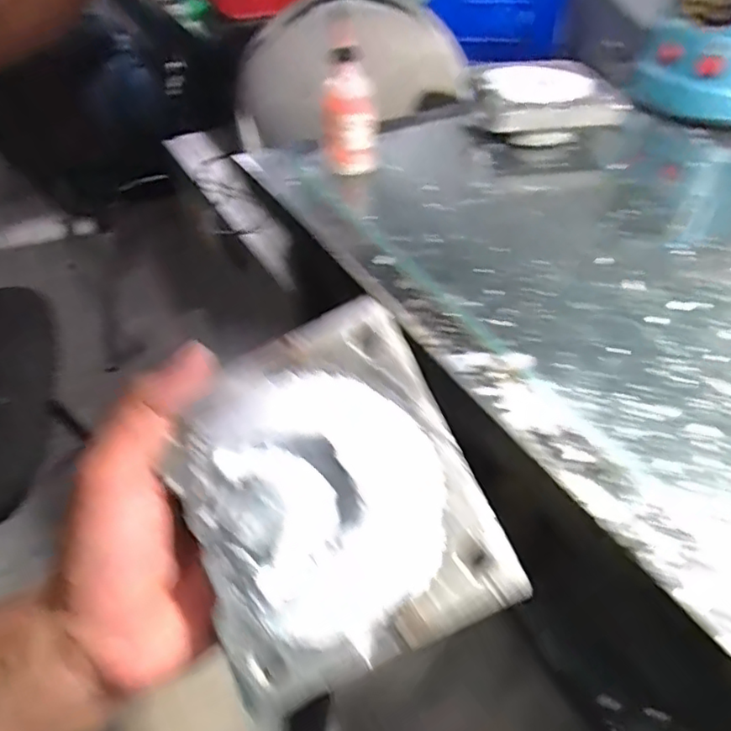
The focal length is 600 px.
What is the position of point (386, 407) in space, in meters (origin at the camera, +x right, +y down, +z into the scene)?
(0.008, 0.017, 0.248)

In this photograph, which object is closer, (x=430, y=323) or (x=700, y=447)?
(x=700, y=447)

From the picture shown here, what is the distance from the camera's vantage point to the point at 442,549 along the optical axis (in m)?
0.229

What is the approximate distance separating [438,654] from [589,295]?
733mm

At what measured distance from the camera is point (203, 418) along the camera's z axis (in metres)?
0.253

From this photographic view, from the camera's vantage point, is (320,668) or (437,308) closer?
(320,668)

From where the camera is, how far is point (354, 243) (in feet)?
1.454

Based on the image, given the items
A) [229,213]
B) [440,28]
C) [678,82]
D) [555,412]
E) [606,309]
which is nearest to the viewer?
[555,412]

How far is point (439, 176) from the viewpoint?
22.73 inches

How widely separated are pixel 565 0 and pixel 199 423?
86.8 cm

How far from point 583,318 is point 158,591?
284 mm

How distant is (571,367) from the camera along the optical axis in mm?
347

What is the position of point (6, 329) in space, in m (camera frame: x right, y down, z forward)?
(-0.626, -0.062, 1.051)

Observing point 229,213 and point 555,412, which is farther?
point 229,213

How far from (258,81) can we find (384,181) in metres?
0.348

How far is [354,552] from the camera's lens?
9.25 inches

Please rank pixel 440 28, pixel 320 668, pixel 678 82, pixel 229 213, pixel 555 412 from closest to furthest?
pixel 320 668, pixel 555 412, pixel 678 82, pixel 440 28, pixel 229 213

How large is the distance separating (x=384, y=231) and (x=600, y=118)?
0.771 feet

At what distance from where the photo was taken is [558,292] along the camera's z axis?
39.5 cm

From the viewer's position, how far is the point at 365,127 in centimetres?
50.1

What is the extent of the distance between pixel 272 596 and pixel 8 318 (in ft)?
3.289

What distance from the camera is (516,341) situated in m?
0.364

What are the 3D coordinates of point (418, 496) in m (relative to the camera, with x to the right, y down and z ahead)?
(0.021, 0.051, 0.236)
